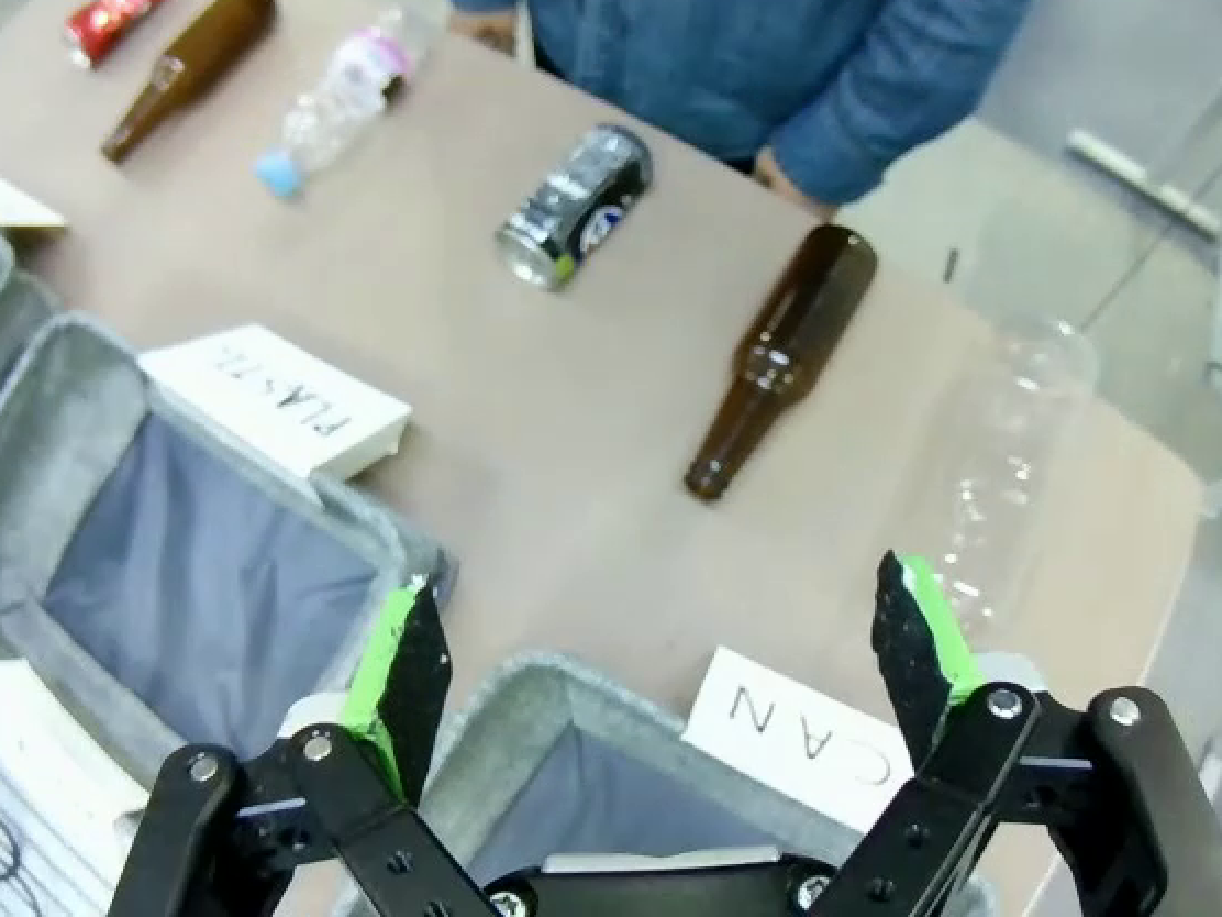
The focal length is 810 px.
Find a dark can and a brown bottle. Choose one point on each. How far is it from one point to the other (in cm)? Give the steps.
Dark can: pixel (576, 205), depth ≈ 49.6 cm
Brown bottle: pixel (781, 359), depth ≈ 46.5 cm
Difference across the image ≈ 15.7 cm
Depth difference = 49.6 − 46.5 = 3.1 cm
Straight-line distance = √(difference across the image² + depth difference²) = √(15.7² + 3.1²) = 16.0 cm
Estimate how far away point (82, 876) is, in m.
0.484
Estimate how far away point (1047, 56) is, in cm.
162.2
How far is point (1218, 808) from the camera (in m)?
1.194
